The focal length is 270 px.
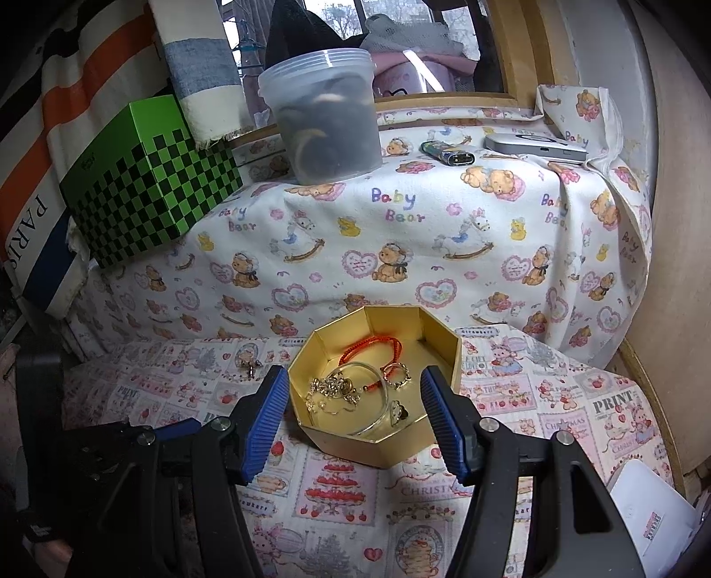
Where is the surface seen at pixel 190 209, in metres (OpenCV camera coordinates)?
(-0.150, -0.082, 0.206)

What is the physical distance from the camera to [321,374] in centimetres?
23.1

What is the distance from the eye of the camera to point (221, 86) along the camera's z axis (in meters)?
0.174

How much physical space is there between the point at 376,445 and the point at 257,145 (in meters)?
0.318

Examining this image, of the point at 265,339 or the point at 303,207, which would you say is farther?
the point at 265,339

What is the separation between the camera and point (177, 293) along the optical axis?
10.51 inches

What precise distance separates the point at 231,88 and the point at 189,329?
28.7 cm

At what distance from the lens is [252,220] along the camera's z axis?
20.4 centimetres

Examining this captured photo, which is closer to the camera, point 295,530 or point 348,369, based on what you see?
point 295,530

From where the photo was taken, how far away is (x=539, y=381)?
7.27 inches

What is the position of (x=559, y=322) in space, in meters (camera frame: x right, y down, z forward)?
(0.188, 0.021, 0.200)

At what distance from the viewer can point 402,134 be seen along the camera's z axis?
0.793 feet

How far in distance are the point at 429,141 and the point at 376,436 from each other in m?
0.271

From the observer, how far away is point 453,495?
12.8 cm

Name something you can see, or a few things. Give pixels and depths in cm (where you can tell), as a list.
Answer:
- red cord bracelet (370, 347)
- white card (653, 515)
- clear plastic tub (327, 120)
- lighter (448, 153): 17.9 cm
- box (356, 449): 14.5 cm
- wall (679, 266)

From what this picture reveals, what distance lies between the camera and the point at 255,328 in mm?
287

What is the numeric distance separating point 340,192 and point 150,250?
0.709 ft

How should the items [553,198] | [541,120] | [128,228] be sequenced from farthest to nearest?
1. [541,120]
2. [128,228]
3. [553,198]
